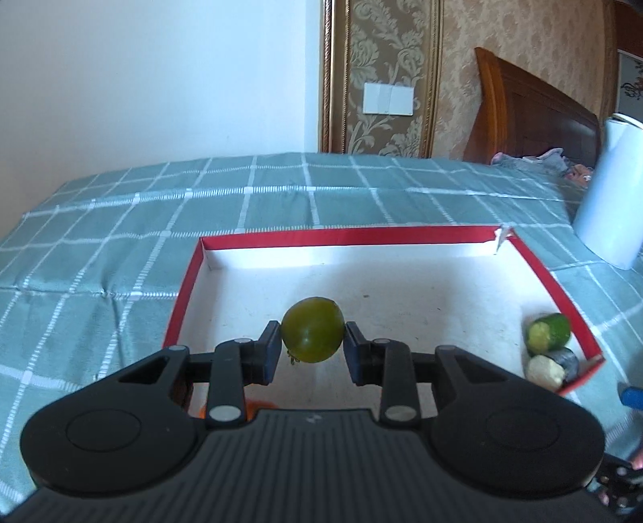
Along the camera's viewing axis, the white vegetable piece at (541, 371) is 15 centimetres out.
